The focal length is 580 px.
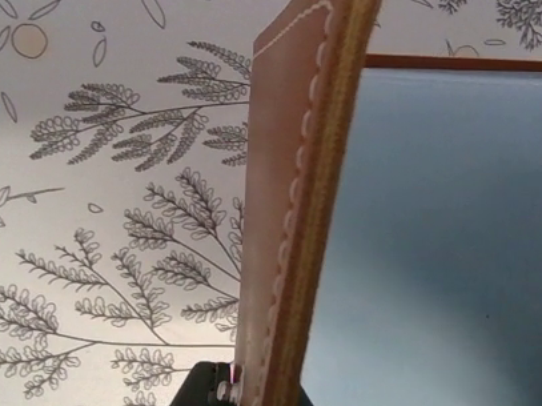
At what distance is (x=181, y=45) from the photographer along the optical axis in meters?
0.16

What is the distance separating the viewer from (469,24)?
188 mm

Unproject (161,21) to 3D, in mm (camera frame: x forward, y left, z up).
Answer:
(159, 31, 51)

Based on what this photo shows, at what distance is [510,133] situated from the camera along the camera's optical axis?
105 millimetres

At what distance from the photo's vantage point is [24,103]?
15.2 centimetres

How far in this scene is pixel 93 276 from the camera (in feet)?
0.54

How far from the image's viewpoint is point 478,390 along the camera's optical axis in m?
0.12

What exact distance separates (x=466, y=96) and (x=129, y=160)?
94mm

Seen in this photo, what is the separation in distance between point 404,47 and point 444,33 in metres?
0.01

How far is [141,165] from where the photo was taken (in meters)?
0.16

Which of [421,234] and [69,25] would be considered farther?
[69,25]

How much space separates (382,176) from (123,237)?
0.278ft

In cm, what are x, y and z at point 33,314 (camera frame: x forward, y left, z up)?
(16.1, 6.8, -3.2)

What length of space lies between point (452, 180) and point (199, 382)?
6.0 cm

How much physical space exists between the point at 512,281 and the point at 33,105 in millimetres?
124

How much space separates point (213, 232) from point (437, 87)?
8.6 centimetres

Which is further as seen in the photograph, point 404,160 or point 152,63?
point 152,63

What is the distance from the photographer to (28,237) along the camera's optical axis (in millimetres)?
158

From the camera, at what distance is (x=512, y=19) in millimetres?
192

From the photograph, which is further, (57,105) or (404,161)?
(57,105)

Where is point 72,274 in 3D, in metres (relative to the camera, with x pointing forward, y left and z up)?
(0.163, 0.057, -0.021)
